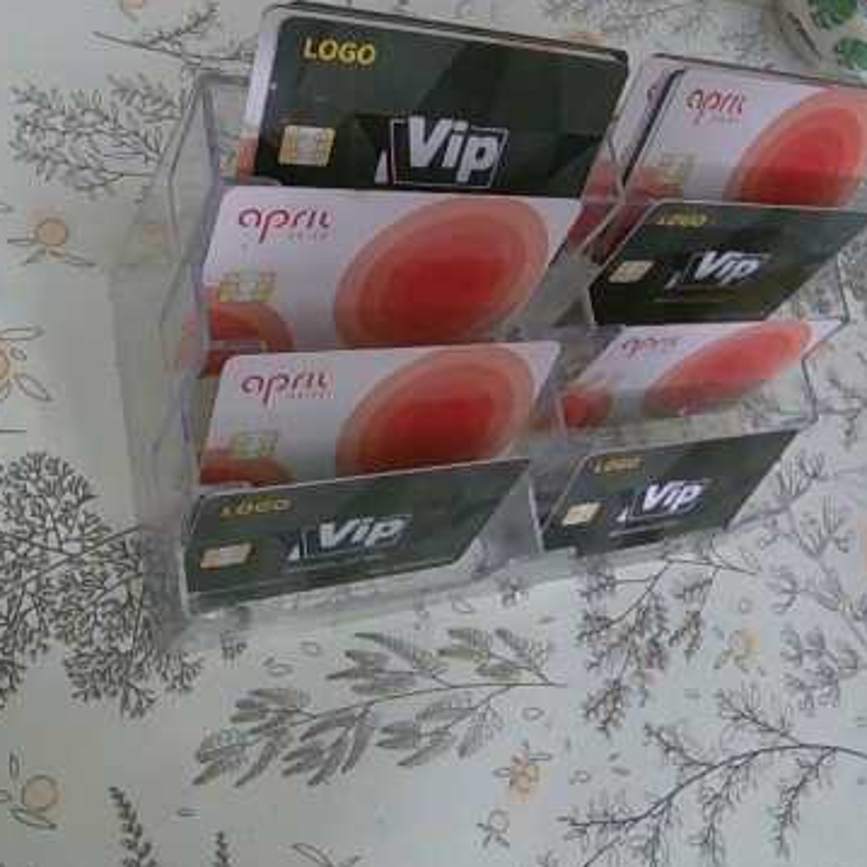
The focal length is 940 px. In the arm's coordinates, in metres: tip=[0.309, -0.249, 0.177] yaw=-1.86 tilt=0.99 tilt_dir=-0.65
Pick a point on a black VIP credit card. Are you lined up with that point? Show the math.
Black VIP credit card: pixel (286, 539)
Spot straight below the gripper: (118, 743)
Error right in the picture ≈ 0.027 m
Error up in the picture ≈ 0.045 m
Picture right, in the arm's axes = (cos(yaw), sin(yaw)) = (cos(-1.86), sin(-1.86)) = (-0.285, -0.958)
Picture up, in the arm's axes = (-sin(yaw), cos(yaw)) = (0.958, -0.285)
Move = error right × picture right + error up × picture up = 0.027 × (-0.285, -0.958) + 0.045 × (0.958, -0.285) = (0.035, -0.039) m
New position = tip + move = (0.309, -0.249) + (0.035, -0.039) = (0.344, -0.288) m
Length of the move = √(0.035² + (-0.039)²) = 0.052 m
Lined up (within 0.02 m)? 0.052 ≥ 0.02, so no
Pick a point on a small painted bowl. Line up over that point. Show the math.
Small painted bowl: pixel (829, 20)
Spot straight below the gripper: (118, 743)
Error right in the picture ≈ 0.263 m
Error up in the picture ≈ 0.298 m
Picture right, in the arm's axes = (cos(yaw), sin(yaw)) = (cos(-1.86), sin(-1.86)) = (-0.285, -0.958)
Picture up, in the arm's axes = (-sin(yaw), cos(yaw)) = (0.958, -0.285)
Move = error right × picture right + error up × picture up = 0.263 × (-0.285, -0.958) + 0.298 × (0.958, -0.285) = (0.211, -0.337) m
New position = tip + move = (0.309, -0.249) + (0.211, -0.337) = (0.520, -0.586) m
Length of the move = √(0.211² + (-0.337)²) = 0.398 m
Lined up before the move (within 0.02 m)? 0.398 ≥ 0.02, so no
